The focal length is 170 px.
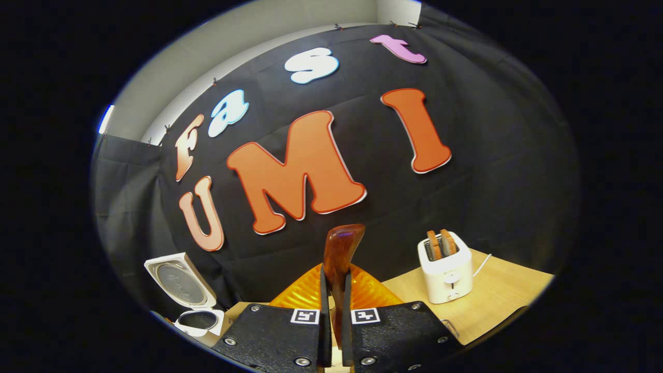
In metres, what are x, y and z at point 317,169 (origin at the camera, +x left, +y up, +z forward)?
(0.046, 0.065, 0.440)

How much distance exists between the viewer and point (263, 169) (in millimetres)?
448

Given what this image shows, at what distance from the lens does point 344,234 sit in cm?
10.4

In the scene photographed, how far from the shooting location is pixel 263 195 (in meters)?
0.45

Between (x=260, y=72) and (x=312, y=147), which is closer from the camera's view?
(x=312, y=147)

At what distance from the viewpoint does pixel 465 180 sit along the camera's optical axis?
429 mm

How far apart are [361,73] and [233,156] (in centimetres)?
54.6

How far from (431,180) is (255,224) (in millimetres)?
554

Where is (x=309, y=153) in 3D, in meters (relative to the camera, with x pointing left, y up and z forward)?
(0.068, 0.115, 0.441)

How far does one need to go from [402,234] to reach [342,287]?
398 millimetres

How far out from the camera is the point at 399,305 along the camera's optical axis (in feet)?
0.21

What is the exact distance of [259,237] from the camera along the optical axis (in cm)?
46.9

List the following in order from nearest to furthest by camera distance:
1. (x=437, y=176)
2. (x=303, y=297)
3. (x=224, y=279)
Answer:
1. (x=303, y=297)
2. (x=437, y=176)
3. (x=224, y=279)

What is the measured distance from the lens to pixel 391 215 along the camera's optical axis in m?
0.44

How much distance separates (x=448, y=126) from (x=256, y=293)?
0.99 metres

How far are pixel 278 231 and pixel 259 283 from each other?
0.28 meters

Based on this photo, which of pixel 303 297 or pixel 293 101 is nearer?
pixel 303 297

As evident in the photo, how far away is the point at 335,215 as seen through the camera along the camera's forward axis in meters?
0.45

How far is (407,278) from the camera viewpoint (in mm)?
488

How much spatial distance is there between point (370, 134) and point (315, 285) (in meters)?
0.44

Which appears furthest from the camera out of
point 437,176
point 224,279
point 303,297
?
point 224,279

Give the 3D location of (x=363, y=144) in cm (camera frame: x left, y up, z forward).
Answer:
(-8.0, 14.5, 43.9)

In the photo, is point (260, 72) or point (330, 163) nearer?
point (330, 163)
